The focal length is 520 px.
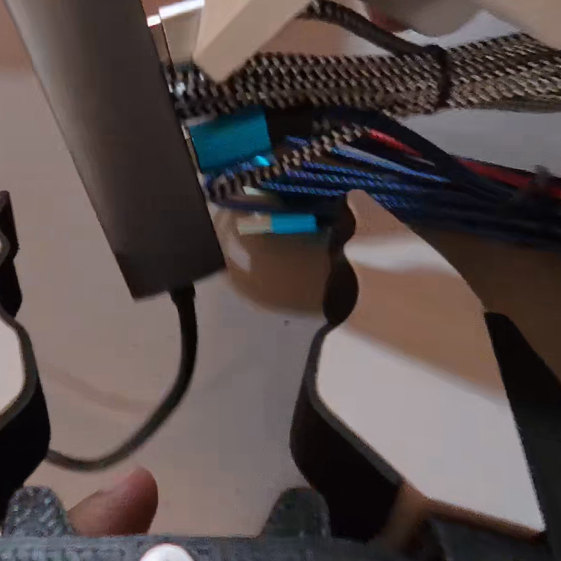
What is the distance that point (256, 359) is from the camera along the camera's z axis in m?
0.173

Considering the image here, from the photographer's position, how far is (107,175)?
0.086m

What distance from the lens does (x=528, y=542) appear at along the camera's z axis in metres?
0.067

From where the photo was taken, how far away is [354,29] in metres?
0.108

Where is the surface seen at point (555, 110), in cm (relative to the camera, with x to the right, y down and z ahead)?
(7.4, -4.9, 16.1)

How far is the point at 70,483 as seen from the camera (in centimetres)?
18.1

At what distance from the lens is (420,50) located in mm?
113

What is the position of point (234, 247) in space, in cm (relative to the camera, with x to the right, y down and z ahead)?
(-1.9, -1.3, 18.5)

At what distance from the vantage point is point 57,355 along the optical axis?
0.195 metres

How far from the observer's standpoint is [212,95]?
93 mm

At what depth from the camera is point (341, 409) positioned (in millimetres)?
76
